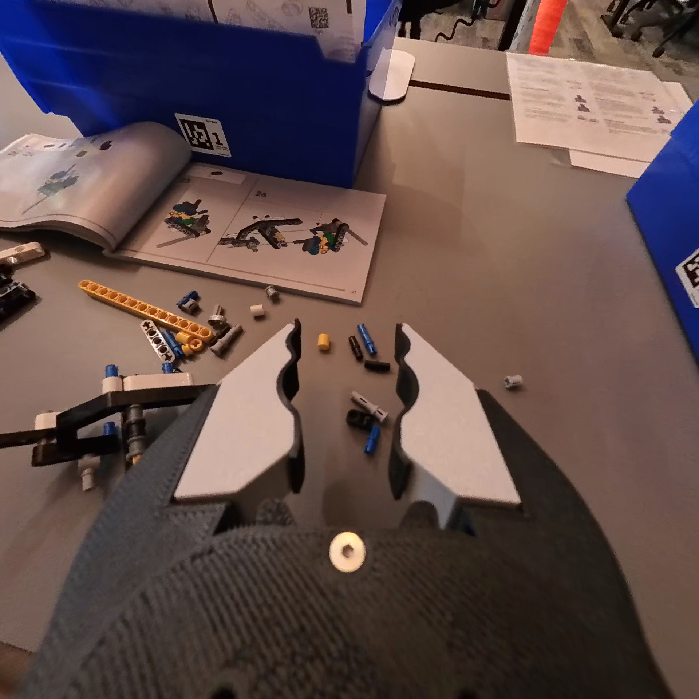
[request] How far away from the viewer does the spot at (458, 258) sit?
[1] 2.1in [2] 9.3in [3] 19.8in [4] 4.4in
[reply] [2]
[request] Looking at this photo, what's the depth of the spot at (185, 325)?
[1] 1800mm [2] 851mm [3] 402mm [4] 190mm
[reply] [4]
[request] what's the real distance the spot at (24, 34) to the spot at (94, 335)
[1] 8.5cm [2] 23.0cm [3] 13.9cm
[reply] [2]
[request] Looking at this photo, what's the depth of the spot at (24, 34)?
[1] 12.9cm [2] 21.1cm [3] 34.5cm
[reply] [2]
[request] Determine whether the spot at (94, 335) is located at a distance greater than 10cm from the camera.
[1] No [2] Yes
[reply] [2]
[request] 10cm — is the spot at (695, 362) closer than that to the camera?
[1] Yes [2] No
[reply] [2]
